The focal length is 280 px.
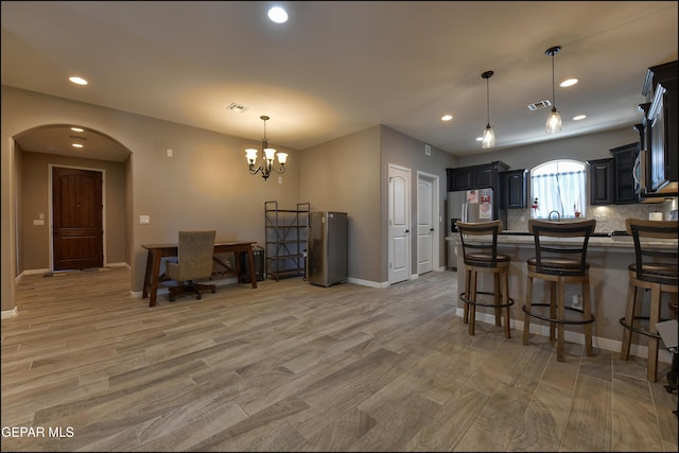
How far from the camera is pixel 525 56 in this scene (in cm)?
274

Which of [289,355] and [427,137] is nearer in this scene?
[289,355]

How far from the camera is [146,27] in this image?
2.27 m

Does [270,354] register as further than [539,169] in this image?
No

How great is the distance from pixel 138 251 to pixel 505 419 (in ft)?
15.5

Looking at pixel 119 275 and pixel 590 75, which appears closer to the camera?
pixel 590 75

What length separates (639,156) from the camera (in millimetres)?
3844

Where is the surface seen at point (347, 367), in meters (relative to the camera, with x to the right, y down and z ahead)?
(0.06, 1.07, 2.14)

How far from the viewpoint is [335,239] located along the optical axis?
4902 mm

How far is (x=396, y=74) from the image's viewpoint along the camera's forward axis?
307cm

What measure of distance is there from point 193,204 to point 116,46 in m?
2.55

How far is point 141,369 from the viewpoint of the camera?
2127 millimetres

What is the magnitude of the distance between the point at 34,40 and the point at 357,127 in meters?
3.74

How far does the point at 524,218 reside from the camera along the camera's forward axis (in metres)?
6.03

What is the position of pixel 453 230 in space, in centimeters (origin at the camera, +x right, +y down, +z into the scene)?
(254, 9, 630)

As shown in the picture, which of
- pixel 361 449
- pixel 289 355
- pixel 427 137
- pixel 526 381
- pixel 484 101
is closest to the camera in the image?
pixel 361 449

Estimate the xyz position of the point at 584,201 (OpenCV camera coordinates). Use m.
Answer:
(4.63, -0.48, 5.35)

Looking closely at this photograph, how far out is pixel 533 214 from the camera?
5879 millimetres

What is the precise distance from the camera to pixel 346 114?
415cm

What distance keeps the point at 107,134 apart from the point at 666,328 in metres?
5.70

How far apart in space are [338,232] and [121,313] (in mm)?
3187

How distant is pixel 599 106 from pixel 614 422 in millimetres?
4178

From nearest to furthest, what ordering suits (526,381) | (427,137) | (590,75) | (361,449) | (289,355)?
(361,449) → (526,381) → (289,355) → (590,75) → (427,137)
